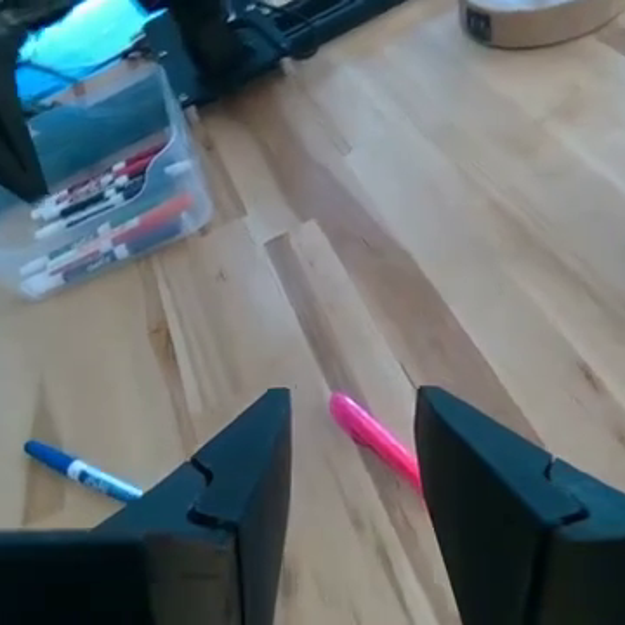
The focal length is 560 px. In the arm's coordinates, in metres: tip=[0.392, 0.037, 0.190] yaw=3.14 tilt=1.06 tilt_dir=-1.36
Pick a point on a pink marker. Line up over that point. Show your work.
Pink marker: at (355, 419)
Where the gripper would land: (482, 604)
Offset right in the image ~ -0.051 m
Offset up in the image ~ 0.096 m
Image right, in the arm's axes = (cos(yaw), sin(yaw)) = (cos(3.14), sin(3.14)) = (-1.000, 0.002)
Image up, in the arm's axes = (-sin(yaw), cos(yaw)) = (-0.002, -1.000)
Move = offset right * image right + offset up * image up = -0.051 * (-1.000, 0.002) + 0.096 * (-0.002, -1.000) = (0.051, -0.096) m
Target = tip + move = (0.392, 0.037) + (0.051, -0.096) = (0.443, -0.059) m
Length of the move = sqrt(0.051**2 + (-0.096)**2) = 0.109 m
Lined up to begin with (within 0.02 m)? 0.109 >= 0.02, so no
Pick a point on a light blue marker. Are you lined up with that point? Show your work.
Light blue marker: at (42, 452)
Where the gripper would land: (482, 604)
Offset right in the image ~ -0.262 m
Offset up in the image ~ 0.104 m
Image right, in the arm's axes = (cos(yaw), sin(yaw)) = (cos(3.14), sin(3.14)) = (-1.000, 0.002)
Image up, in the arm's axes = (-sin(yaw), cos(yaw)) = (-0.002, -1.000)
Move = offset right * image right + offset up * image up = -0.262 * (-1.000, 0.002) + 0.104 * (-0.002, -1.000) = (0.262, -0.105) m
Target = tip + move = (0.392, 0.037) + (0.262, -0.105) = (0.654, -0.068) m
Length of the move = sqrt(0.262**2 + (-0.105)**2) = 0.282 m
Lined up (within 0.02 m)? 0.282 >= 0.02, so no
